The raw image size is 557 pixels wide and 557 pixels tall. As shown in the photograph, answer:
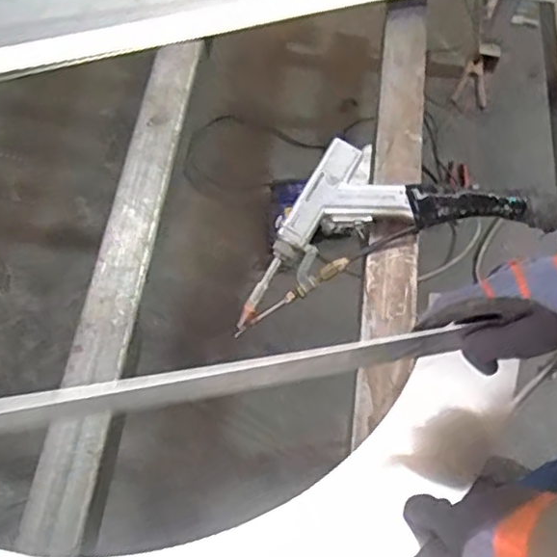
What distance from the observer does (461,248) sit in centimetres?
145.2

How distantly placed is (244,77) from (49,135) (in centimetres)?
52.3

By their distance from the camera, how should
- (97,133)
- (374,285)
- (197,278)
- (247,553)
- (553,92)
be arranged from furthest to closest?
(97,133) → (197,278) → (553,92) → (374,285) → (247,553)

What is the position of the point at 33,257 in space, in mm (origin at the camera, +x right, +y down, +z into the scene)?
(-563, -47, 1453)

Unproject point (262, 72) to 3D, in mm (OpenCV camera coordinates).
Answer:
(-42, -544, 1684)

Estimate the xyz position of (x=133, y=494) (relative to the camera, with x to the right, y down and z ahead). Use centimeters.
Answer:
(-26.1, 39.1, 112.4)

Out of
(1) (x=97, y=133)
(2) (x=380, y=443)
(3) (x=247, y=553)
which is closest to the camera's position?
(3) (x=247, y=553)

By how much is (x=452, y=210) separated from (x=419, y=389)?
226 millimetres

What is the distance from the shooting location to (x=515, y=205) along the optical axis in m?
0.71

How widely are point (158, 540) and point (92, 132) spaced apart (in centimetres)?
101.2

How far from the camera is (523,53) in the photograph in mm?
1697

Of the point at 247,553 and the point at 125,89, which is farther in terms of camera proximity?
the point at 125,89

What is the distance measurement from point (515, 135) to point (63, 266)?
125.0cm

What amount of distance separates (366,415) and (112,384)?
26.8 centimetres

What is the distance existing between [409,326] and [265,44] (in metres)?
1.20

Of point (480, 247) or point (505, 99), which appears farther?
point (505, 99)

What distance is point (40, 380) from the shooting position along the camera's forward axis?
51.46 inches

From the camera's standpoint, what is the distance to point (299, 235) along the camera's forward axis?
2.329 ft

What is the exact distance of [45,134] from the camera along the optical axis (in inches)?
64.34

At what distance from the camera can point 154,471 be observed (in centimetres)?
115.5

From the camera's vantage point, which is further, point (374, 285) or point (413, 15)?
point (413, 15)

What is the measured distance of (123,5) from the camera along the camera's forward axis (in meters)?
0.92

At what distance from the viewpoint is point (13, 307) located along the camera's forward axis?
140.2cm
